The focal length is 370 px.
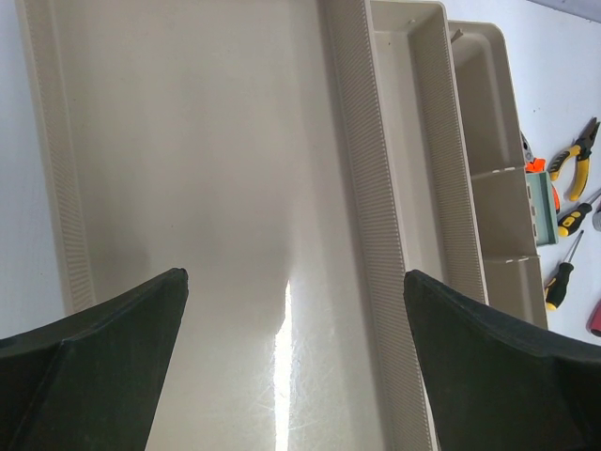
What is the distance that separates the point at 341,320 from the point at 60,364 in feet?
0.60

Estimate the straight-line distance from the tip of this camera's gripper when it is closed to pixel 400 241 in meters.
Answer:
0.09

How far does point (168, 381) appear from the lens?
203 mm

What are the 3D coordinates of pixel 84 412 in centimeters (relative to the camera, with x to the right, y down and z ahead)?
(-4.8, 4.3, 8.3)

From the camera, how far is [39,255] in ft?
1.14

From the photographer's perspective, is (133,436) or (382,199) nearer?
(133,436)

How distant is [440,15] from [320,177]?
0.681 feet

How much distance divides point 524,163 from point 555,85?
12.49 inches

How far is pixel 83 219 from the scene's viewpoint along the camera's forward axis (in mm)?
193

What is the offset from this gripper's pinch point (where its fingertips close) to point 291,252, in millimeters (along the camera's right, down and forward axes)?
(0, -1, 83)

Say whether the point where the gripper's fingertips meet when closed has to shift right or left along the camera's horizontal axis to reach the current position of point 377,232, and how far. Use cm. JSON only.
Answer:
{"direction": "right", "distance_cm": 5.4}

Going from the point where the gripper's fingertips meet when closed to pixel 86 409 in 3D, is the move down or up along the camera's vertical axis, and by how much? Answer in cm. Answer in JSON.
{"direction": "down", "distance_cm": 2.4}

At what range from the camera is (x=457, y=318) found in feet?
0.32

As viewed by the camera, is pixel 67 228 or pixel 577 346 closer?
pixel 577 346

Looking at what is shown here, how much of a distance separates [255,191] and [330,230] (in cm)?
5.4

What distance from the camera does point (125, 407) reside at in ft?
0.33

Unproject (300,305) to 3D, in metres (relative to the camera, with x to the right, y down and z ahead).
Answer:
(0.003, 0.051, 0.231)

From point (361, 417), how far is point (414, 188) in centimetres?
20.4

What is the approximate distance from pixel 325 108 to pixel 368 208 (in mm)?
74

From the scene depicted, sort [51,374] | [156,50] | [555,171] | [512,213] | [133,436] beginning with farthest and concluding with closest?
1. [555,171]
2. [512,213]
3. [156,50]
4. [133,436]
5. [51,374]

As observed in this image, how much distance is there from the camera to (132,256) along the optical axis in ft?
0.66

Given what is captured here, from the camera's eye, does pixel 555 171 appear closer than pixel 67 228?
No

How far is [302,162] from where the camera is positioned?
241 millimetres

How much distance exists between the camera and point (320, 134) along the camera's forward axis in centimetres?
24.7

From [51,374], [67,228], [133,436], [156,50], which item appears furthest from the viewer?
[156,50]

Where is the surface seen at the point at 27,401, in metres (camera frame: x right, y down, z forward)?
(-0.048, 0.032, 0.066)

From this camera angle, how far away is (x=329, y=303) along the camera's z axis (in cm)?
23.7
